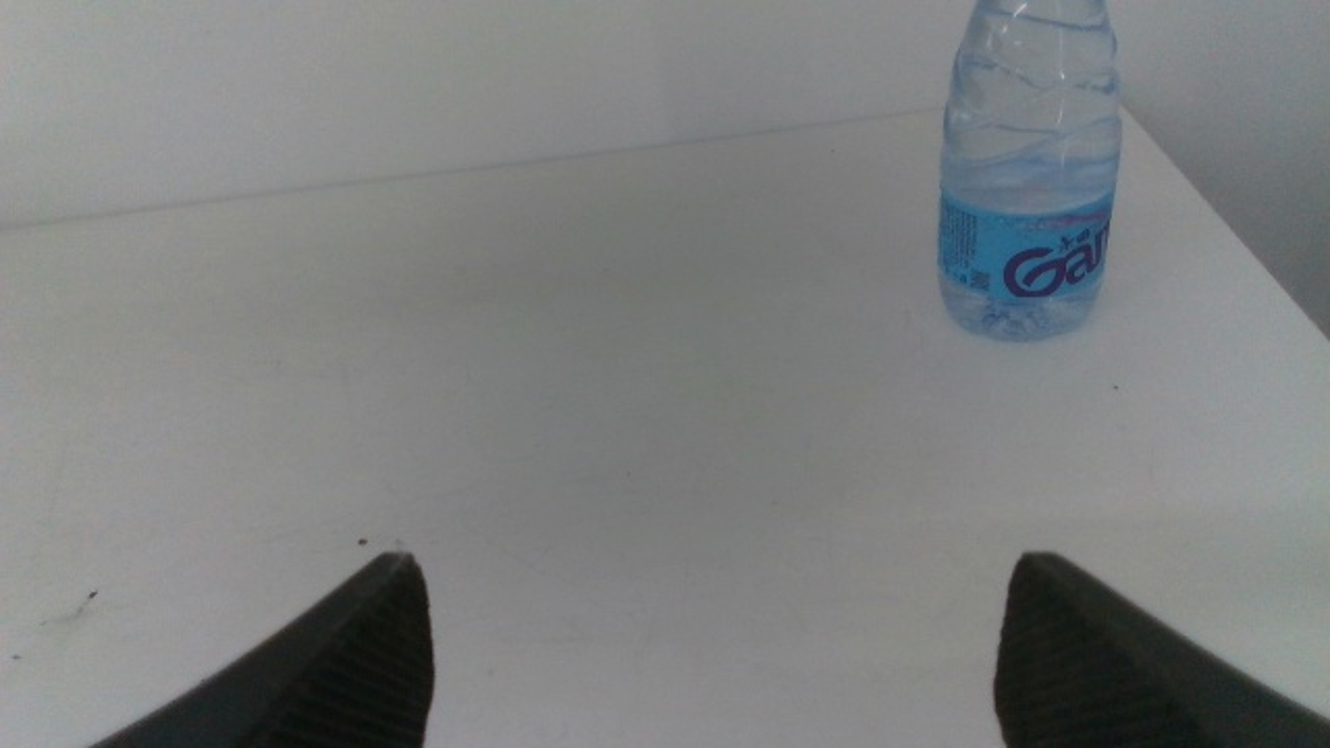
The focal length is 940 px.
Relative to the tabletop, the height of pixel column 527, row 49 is 6.6 centimeters.
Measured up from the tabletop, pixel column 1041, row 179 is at 7.9 centimeters.
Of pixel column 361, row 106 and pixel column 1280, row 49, pixel column 361, row 106 is higher.
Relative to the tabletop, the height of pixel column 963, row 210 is 6.2 centimeters.
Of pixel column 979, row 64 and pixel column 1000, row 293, pixel column 979, row 64 is higher.
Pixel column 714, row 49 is 5.2 centimeters above the tabletop.
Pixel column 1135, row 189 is 0.0 centimeters above the tabletop.
